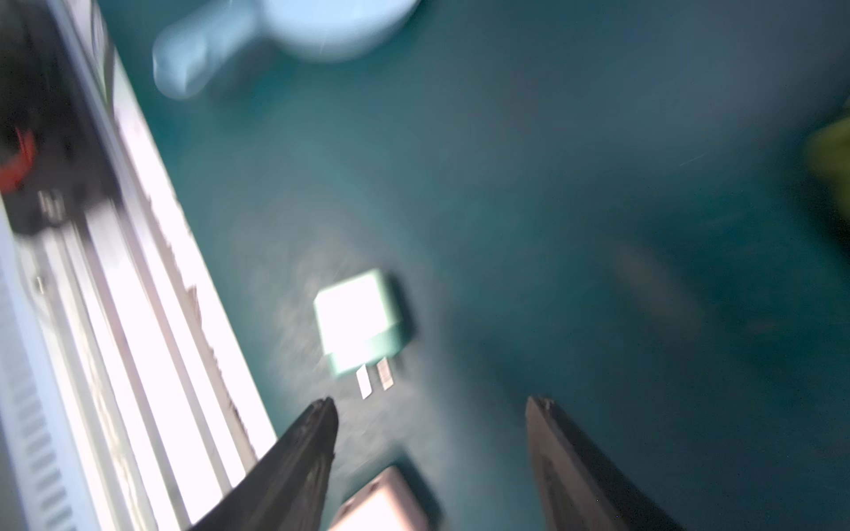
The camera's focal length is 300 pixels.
* **lateral correction for the mint-green plug at (x=357, y=320):** left
